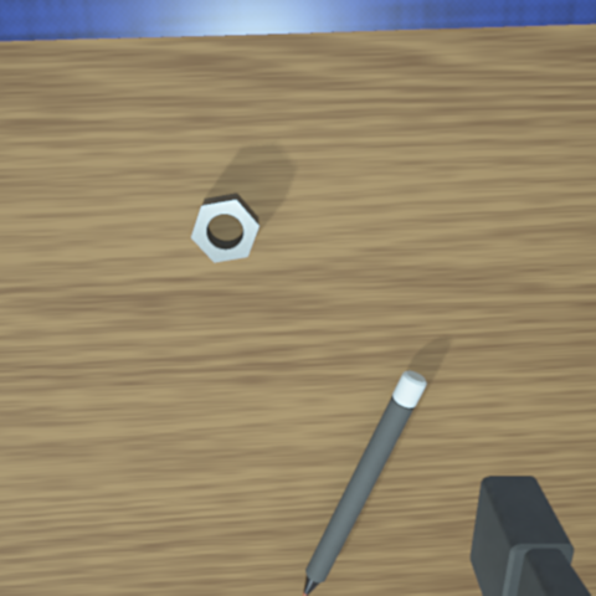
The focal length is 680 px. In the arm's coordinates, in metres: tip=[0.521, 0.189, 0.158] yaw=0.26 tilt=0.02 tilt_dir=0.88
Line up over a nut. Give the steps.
Nut: at (222, 246)
Going straight down, the gripper lands at: (238, 256)
Offset right in the picture ≈ -0.005 m
Offset up in the picture ≈ 0.002 m
Picture right, in the arm's axes = (cos(yaw), sin(yaw)) = (cos(0.26), sin(0.26)) = (0.966, 0.257)
Picture up, in the arm's axes = (-sin(yaw), cos(yaw)) = (-0.257, 0.966)
Move = offset right · picture right + offset up · picture up = -0.005 · (0.966, 0.257) + 0.002 · (-0.257, 0.966) = (-0.005, 0.001) m
Target = tip + move = (0.521, 0.189) + (-0.005, 0.001) = (0.516, 0.190) m
Length of the move = √((-0.005)² + 0.001²) = 0.005 m
Lined up to begin with (within 0.02 m)? 0.005 < 0.02, so yes
